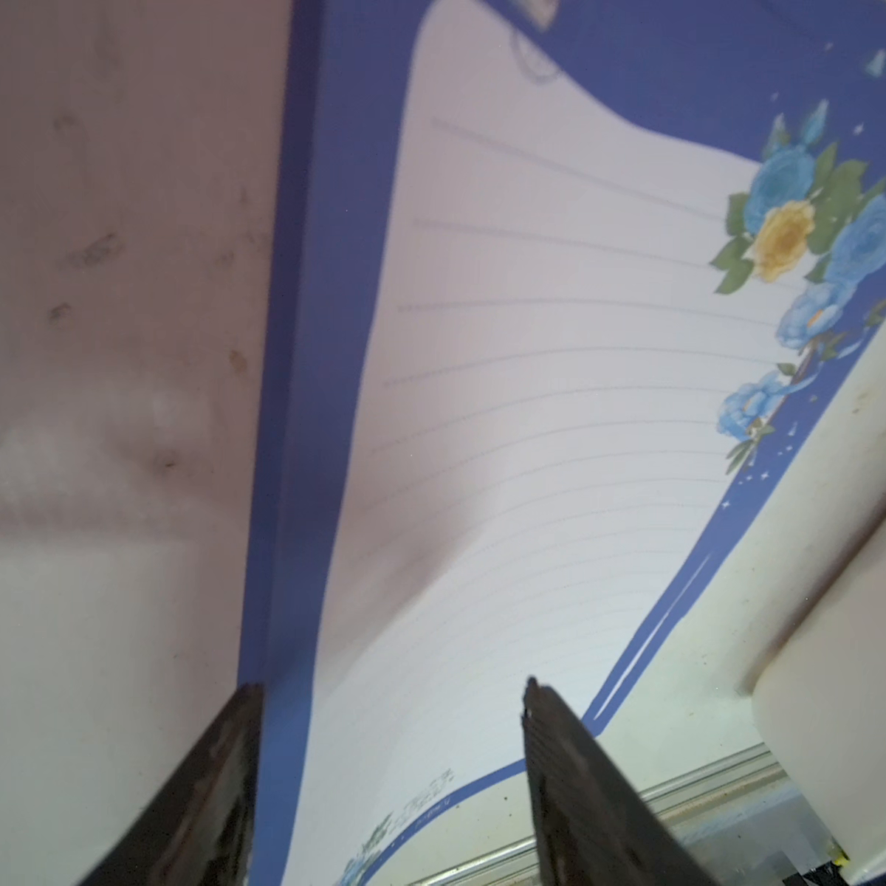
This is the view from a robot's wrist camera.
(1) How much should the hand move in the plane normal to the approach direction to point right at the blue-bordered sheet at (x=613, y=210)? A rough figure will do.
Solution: right 4 centimeters, up 8 centimeters
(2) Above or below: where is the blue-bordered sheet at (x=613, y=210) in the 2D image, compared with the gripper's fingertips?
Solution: above
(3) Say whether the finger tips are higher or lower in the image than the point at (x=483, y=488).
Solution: lower
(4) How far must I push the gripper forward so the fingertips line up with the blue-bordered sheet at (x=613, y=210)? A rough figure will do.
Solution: 4 centimeters
